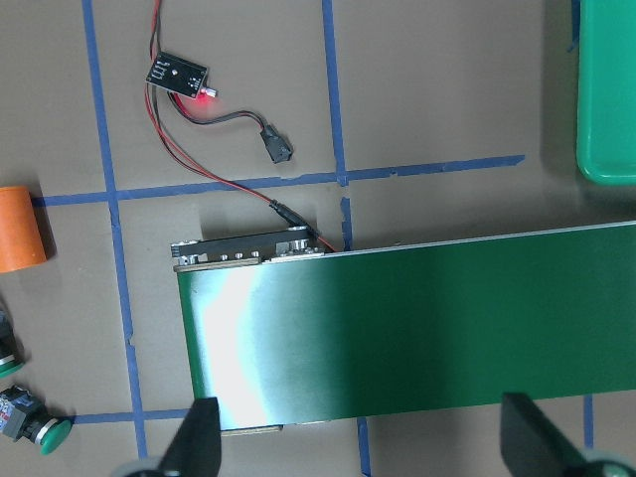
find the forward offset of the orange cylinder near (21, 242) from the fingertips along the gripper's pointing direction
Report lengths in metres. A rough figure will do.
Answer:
0.29 metres.
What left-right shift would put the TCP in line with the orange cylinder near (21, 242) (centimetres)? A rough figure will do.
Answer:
31 centimetres left.
